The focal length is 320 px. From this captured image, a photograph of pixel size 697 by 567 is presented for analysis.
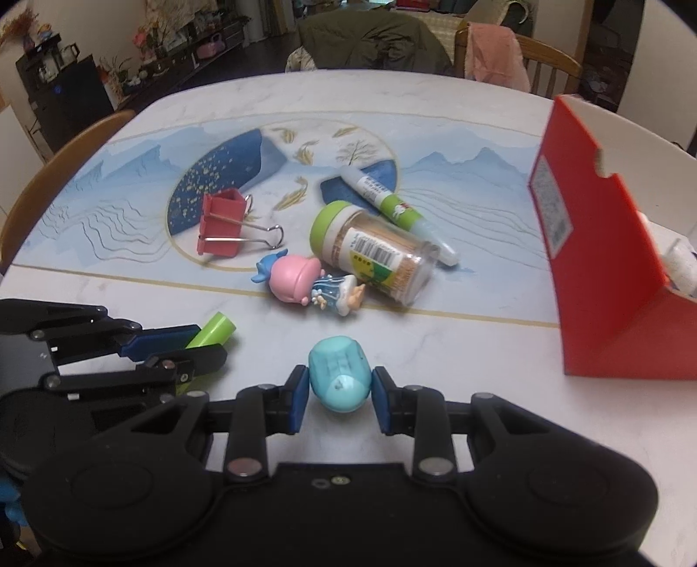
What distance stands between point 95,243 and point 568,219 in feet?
1.527

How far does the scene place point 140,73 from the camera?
6.446 feet

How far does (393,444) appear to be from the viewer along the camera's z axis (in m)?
0.172

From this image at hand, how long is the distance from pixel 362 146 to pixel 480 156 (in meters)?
0.132

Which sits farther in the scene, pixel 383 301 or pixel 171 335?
pixel 383 301

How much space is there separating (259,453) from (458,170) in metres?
0.317

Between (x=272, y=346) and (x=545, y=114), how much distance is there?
520mm

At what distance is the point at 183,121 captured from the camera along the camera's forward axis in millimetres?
427

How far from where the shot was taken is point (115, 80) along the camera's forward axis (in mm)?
1674

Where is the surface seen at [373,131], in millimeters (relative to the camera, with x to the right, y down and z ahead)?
(36, -195, 345)

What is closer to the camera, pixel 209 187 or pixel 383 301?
pixel 383 301

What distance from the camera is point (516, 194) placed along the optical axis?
27.6cm

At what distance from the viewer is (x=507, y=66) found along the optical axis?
744 mm

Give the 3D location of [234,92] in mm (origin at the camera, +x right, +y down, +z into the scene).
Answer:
(-191, -362, 467)

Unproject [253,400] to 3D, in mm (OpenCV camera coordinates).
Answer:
(-27, 30, 92)

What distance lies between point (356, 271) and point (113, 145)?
549mm

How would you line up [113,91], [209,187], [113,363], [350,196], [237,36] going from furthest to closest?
1. [237,36]
2. [113,91]
3. [209,187]
4. [350,196]
5. [113,363]

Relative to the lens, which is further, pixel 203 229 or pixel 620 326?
pixel 203 229

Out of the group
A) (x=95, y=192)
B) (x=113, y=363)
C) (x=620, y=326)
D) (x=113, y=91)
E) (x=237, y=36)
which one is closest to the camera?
(x=620, y=326)

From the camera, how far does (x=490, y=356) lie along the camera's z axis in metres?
0.195

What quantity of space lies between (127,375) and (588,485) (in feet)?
0.522

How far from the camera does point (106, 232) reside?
0.975 ft

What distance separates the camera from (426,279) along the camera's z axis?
21.6cm
